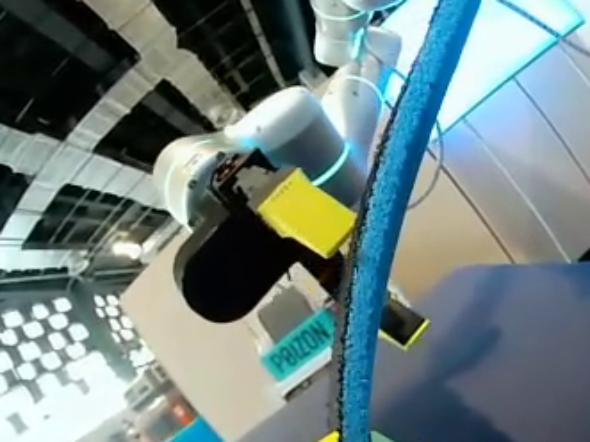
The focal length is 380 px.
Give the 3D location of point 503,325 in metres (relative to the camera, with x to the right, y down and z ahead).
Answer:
(0.264, 0.127, 0.413)

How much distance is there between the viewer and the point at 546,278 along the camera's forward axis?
43.4 centimetres

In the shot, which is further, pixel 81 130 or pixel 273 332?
pixel 81 130

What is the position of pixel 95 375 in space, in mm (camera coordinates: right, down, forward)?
(-3642, 2474, 5593)

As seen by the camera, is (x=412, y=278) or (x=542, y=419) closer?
(x=542, y=419)

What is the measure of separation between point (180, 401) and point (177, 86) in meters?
4.285

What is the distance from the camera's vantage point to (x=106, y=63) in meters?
4.067

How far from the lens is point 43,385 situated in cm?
497.0

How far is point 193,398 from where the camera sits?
8.159ft

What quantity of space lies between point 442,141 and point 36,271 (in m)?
7.186

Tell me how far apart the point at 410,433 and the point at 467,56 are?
1777 millimetres

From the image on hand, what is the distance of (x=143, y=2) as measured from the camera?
11.625 feet

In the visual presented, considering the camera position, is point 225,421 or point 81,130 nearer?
point 225,421

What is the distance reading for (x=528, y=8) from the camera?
1.383m

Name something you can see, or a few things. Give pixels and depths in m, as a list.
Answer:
- blue underside [378, 264]: 0.068 m

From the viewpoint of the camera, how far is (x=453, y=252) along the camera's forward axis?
1.983 m

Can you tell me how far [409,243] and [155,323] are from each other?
185.3cm

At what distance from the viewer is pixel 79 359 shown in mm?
5617
